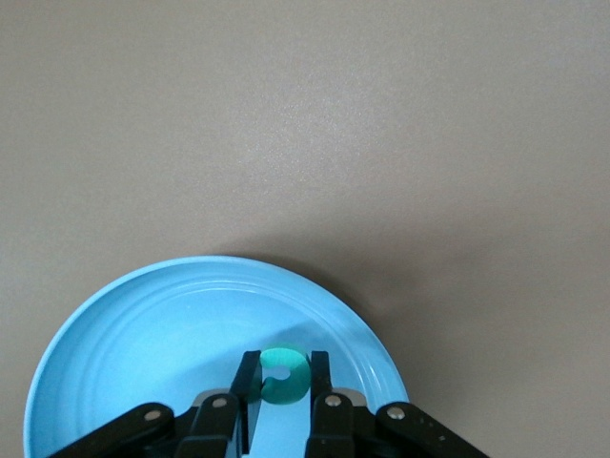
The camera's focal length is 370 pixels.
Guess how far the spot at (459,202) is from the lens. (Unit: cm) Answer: 19.5 centimeters.
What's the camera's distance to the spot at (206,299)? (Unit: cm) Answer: Roughly 19.6 centimeters.
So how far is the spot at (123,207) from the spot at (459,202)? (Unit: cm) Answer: Around 18.0 centimeters.
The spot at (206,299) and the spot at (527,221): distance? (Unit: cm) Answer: Roughly 17.6 centimeters in a straight line.
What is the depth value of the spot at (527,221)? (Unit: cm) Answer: Approximately 19.5 centimeters.
